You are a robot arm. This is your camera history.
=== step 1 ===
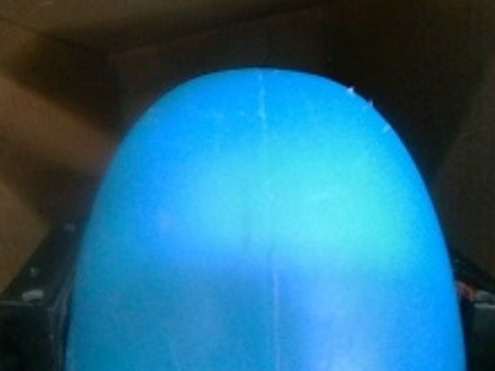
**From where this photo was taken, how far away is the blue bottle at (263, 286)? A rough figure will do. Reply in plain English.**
The estimated depth of the blue bottle at (263, 286) from the camera is 3 in.

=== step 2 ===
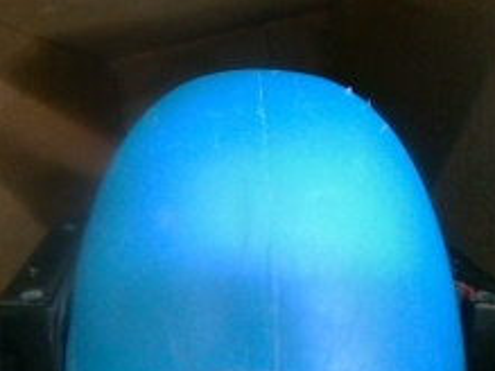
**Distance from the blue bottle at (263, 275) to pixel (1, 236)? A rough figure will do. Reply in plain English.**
The vector from pixel (1, 236) to the blue bottle at (263, 275) has a length of 2 in.

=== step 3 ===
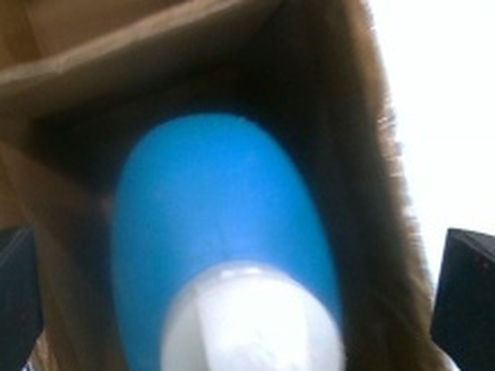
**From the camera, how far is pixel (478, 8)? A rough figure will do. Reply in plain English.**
The depth of pixel (478, 8) is 12 in.

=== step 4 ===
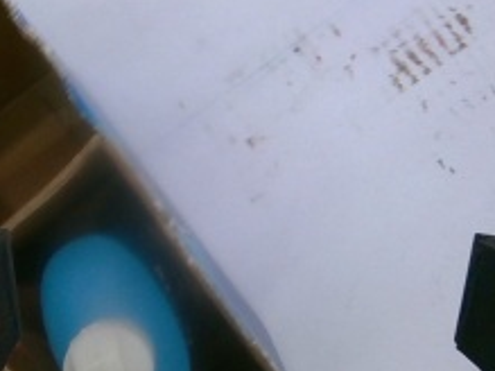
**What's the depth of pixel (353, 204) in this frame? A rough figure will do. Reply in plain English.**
In camera coordinates, pixel (353, 204) has a depth of 15 in.

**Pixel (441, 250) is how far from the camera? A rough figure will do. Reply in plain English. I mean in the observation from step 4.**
Pixel (441, 250) has a depth from the camera of 15 in.

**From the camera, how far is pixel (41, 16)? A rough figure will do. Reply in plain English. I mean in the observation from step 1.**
Pixel (41, 16) sits 5 in from the camera.

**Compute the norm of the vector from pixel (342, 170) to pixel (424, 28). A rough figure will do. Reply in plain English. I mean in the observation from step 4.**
In the real scene, pixel (342, 170) and pixel (424, 28) are separated by 5 in, point to point.

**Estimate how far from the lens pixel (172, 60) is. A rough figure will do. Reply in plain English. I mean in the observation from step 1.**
Along the camera's viewing axis, pixel (172, 60) is 8 in out.

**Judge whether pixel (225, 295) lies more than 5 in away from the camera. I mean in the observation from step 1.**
No

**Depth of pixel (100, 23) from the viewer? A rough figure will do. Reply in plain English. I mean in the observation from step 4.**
The scene depth at pixel (100, 23) is 14 in.

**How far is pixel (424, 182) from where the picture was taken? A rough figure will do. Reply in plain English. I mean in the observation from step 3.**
The estimated depth of pixel (424, 182) from the camera is 12 in.

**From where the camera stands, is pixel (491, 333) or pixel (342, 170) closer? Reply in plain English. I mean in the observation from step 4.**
Depth-wise, of pixel (491, 333) and pixel (342, 170), the nearer is pixel (491, 333).

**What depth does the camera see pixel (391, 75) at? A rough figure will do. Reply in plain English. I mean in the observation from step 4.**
The scene depth at pixel (391, 75) is 15 in.

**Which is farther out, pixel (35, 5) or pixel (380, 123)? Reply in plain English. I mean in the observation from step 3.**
Looking at pixel (35, 5) and pixel (380, 123), the one further back is pixel (35, 5).

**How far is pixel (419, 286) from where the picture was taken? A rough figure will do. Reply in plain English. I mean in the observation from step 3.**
From the lens, pixel (419, 286) is about 5 in away.

